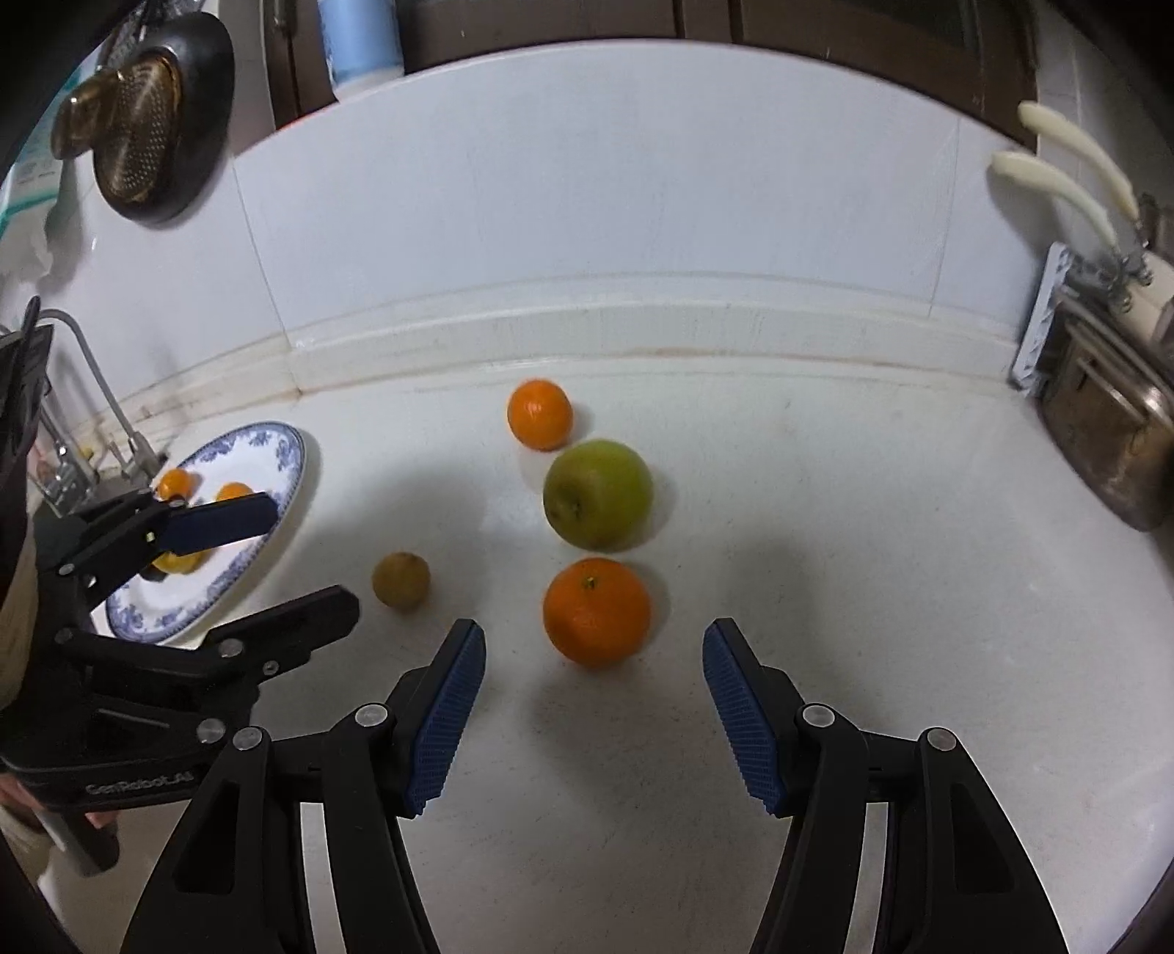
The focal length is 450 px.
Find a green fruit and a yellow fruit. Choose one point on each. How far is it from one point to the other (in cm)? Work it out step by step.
Green fruit: pixel (596, 492), depth ~ 18.2 cm
Yellow fruit: pixel (401, 577), depth ~ 18.2 cm
Difference across the image ~ 9.2 cm
Depth difference = 18.2 - 18.2 = 0.0 cm
Distance = sqrt(difference across the image**2 + depth difference**2) = sqrt(9.2**2 + 0.0**2) = 9.2 cm
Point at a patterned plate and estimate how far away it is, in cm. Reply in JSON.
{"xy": [263, 455], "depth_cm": 28.4}
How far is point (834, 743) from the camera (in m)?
0.065
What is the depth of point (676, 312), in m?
0.309
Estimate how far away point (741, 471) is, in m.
0.242
